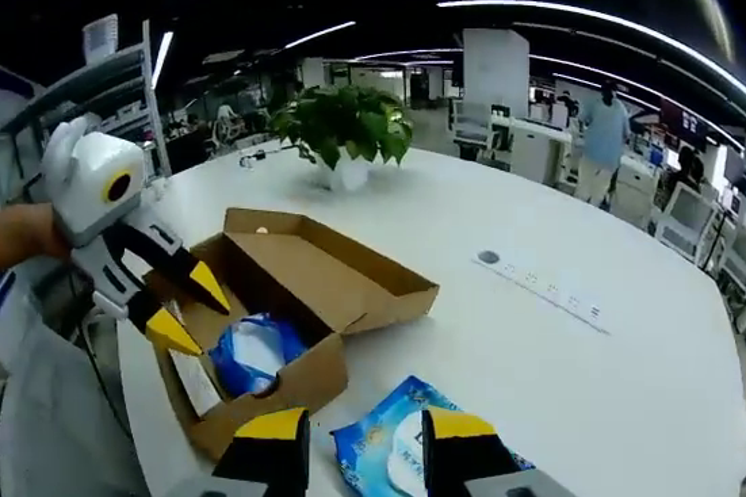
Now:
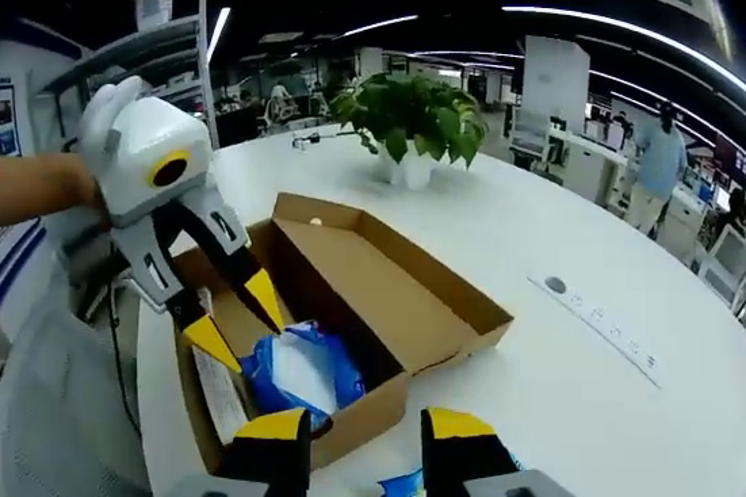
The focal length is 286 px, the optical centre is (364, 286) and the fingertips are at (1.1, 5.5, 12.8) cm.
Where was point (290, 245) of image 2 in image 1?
[241, 253]
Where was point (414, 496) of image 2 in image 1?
[364, 442]
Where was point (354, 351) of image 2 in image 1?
[303, 333]
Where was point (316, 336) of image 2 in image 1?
[268, 323]
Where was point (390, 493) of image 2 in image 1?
[340, 440]
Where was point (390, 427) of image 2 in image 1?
[341, 392]
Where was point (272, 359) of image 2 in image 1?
[234, 346]
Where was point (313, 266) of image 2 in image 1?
[262, 267]
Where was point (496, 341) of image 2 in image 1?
[427, 309]
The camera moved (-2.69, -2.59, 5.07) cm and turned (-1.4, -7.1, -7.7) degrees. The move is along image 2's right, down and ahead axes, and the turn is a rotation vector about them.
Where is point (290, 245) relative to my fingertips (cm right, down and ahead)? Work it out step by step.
In image 1: (241, 253)
Lens distortion: too large to triangulate
Depth by eye ≈ 33.1 cm
Right of the camera ≈ -8.8 cm
Down from the camera ≈ -4.8 cm
From the fingertips = (right, down, depth) − fingertips = (-8.8, -4.8, 33.1) − (1.1, 5.5, 12.8) = (-9.9, -10.3, 20.3) cm
Between the fingers? no
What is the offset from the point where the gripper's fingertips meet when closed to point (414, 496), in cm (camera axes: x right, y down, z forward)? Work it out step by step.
In image 1: (364, 442)
Lens distortion: too large to triangulate
Depth by eye ≈ 16.2 cm
Right of the camera ≈ 3.6 cm
Down from the camera ≈ 15.1 cm
From the fingertips = (right, down, depth) − fingertips = (3.6, 15.1, 16.2) − (1.1, 5.5, 12.8) = (2.5, 9.6, 3.4) cm
Between the fingers? no
